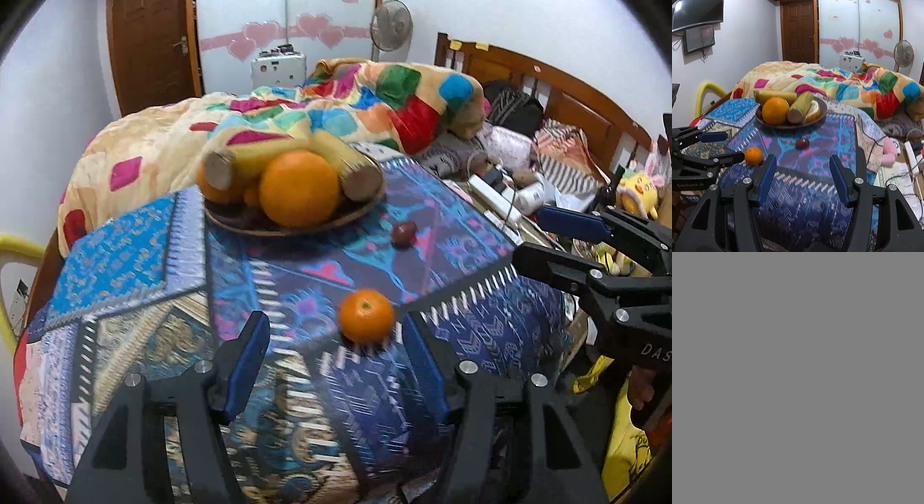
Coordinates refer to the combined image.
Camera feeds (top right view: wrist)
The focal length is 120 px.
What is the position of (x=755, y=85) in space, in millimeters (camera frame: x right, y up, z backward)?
(-267, 255, -691)

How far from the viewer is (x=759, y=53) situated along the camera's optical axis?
1.855 meters

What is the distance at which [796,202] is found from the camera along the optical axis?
143 millimetres

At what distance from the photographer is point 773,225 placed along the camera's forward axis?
4.84 inches

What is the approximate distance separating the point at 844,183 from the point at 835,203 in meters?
0.096

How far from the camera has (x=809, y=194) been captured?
15.3cm

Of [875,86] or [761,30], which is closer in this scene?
[875,86]

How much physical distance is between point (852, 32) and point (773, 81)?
1776mm

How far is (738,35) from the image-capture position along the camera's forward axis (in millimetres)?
1233

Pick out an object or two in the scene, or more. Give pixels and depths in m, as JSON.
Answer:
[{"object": "heaped colourful blanket", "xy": [844, 83], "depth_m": 0.599}, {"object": "brown plate", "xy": [821, 114], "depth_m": 0.282}, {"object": "small dark red fruit", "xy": [802, 143], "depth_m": 0.223}]

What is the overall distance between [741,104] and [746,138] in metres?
0.211

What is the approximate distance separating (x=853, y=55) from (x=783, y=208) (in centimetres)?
189.1

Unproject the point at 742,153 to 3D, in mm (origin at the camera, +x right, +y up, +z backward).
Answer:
(-79, -39, -155)

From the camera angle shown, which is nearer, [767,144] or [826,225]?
[826,225]

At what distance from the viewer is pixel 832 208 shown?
132mm

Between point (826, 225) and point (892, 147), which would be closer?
point (826, 225)

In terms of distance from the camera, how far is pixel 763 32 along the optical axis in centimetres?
176.6

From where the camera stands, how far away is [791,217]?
129 millimetres
